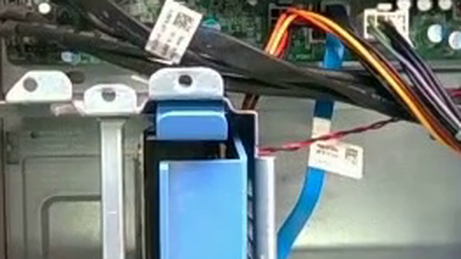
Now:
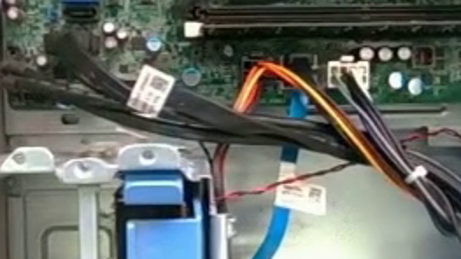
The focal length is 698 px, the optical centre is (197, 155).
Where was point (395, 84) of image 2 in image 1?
[434, 38]
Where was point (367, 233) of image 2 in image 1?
[400, 204]
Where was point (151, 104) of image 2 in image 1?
[173, 46]
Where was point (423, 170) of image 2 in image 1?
out of view
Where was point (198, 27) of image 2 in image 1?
out of view
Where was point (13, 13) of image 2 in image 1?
out of view
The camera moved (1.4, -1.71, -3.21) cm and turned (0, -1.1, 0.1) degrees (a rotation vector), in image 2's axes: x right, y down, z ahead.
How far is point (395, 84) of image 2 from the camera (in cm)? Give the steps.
Match in image 1: (434, 38)
Lens distortion: small
Without the rotation = (434, 38) rotated by (0, 1.1, -0.1) degrees = (449, 37)
Disparity in x = 449 − 395 = 54 px
Pixels from centre = 449 − 197 = 252 px
Depth = (focal length × move right − pixels from centre × move ahead) ÷ disparity = (698 × 1.4 − 252 × (-3.21)) ÷ 54 = (977.2 − (-808.92)) ÷ 54 = 1786.12 ÷ 54 = 33.1 cm
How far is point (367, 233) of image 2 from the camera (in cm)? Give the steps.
Match in image 1: (400, 204)
Lens distortion: small
Without the rotation = (400, 204) rotated by (0, 1.1, -0.1) degrees = (415, 204)
Disparity in x = 415 − 367 = 48 px
Pixels from centre = 415 − 197 = 218 px
Depth = (focal length × move right − pixels from centre × move ahead) ÷ disparity = (698 × 1.4 − 218 × (-3.21)) ÷ 48 = (977.2 − (-699.78)) ÷ 48 = 1676.98 ÷ 48 = 34.9 cm
